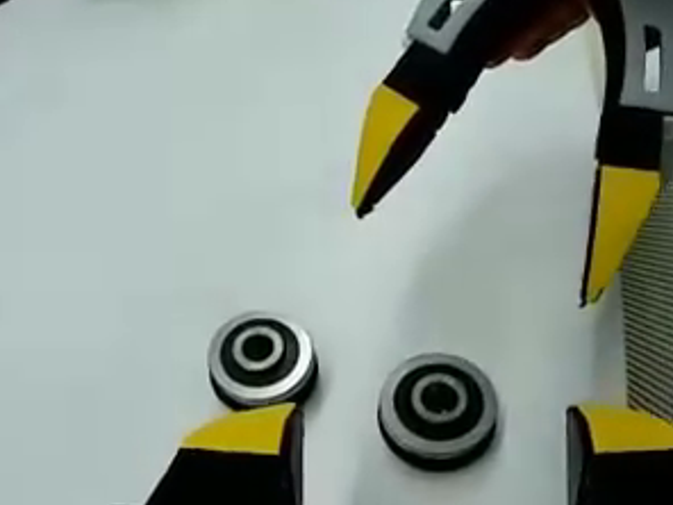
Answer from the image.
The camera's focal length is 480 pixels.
Operator: Taking 10 centimeters as the threshold, is the point at (651,285) beyond it from the camera?
Robot: Yes
Operator: Compare the point at (565,94) with the point at (148,383): which one is closer to the camera?
Robot: The point at (148,383) is closest.
Operator: I'm trying to tell which is farther from the camera, the point at (185,267) or the point at (269,383).
Robot: The farther one is the point at (185,267).
Operator: Calculate the distance from the point at (148,383) to the point at (287,14). No need to be exact.
Robot: About 44 centimeters.
